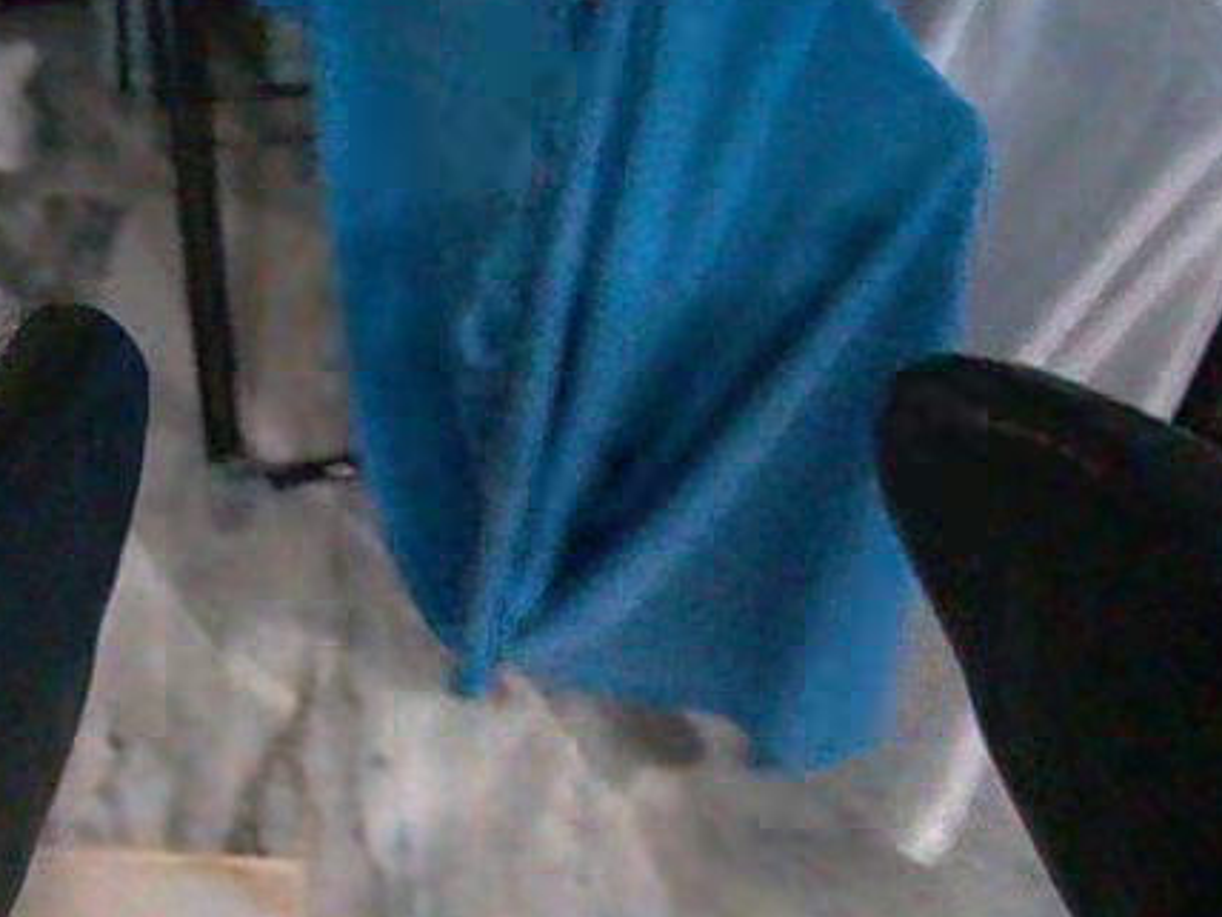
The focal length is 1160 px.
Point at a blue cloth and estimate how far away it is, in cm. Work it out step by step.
Position in the image: (652, 169)
Opposite edges: (347, 300), (981, 153)
Size in pixels = sqrt((981 - 347)^2 + (300 - 153)^2) = 651 px
Actual size: about 32.4 cm
Depth = focal length * actual size / size in pixels = 1160 * 32.4 / 651 = 57.7 cm
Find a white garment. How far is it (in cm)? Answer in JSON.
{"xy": [1146, 118], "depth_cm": 55.6}
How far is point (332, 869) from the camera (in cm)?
82.6
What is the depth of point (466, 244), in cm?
60.3
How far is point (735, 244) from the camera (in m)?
0.555
